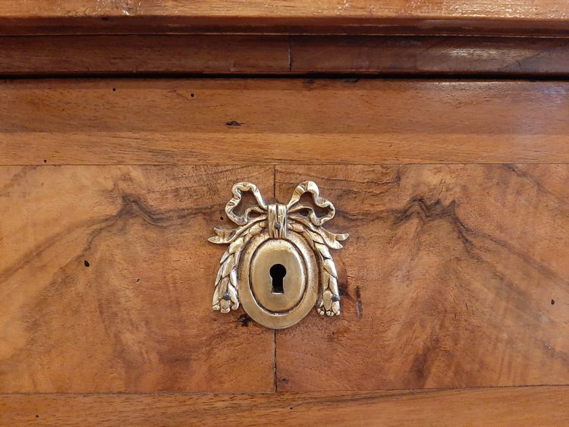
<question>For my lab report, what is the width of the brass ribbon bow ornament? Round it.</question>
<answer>Something like 6 cm.</answer>
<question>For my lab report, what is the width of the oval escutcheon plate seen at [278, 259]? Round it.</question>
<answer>Something like 7 cm.</answer>
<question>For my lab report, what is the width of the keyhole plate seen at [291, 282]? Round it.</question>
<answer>Something like 4 cm.</answer>
